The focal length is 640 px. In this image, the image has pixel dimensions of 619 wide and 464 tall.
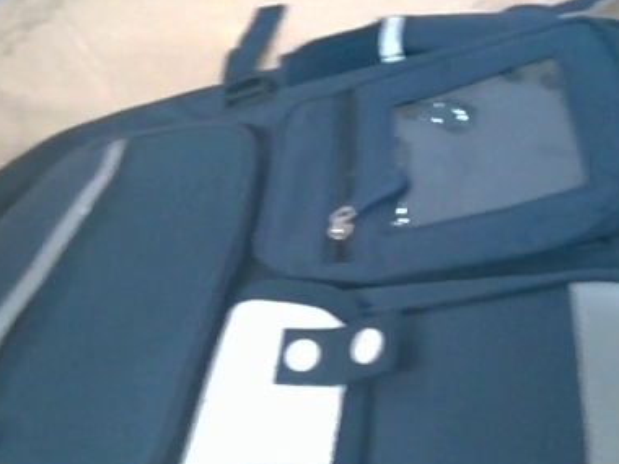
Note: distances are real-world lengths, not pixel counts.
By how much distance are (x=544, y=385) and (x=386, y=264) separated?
0.263ft

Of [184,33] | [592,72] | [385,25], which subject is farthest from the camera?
[184,33]

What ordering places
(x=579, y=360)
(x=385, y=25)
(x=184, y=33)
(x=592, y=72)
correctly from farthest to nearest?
(x=184, y=33) → (x=385, y=25) → (x=592, y=72) → (x=579, y=360)

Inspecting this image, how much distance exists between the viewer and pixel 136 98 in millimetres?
541

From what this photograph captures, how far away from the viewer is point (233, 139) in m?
0.359

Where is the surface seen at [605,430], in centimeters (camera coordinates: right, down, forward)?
(9.8, 6.6, 21.4)

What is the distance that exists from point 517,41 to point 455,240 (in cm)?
12.0

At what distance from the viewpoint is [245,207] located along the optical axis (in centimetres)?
32.4

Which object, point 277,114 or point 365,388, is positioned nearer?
point 365,388

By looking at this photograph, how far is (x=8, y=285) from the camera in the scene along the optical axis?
0.326m

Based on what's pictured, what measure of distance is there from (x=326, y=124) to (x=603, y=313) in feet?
0.552

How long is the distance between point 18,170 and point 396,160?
257 mm

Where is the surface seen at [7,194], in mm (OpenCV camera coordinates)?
(-196, -24, 406)

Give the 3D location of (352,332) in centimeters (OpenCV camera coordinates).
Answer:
(1.7, 4.1, 25.9)

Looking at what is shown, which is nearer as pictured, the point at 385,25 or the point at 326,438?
the point at 326,438

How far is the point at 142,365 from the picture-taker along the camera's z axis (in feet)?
0.921

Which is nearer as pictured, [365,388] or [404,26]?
[365,388]

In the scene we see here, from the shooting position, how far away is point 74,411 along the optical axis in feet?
0.898

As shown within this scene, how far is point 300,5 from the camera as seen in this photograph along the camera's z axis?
536mm

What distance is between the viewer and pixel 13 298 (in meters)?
0.320

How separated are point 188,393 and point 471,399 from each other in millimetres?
116

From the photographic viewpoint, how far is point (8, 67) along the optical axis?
64.6 centimetres

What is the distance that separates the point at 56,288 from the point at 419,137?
0.200 metres
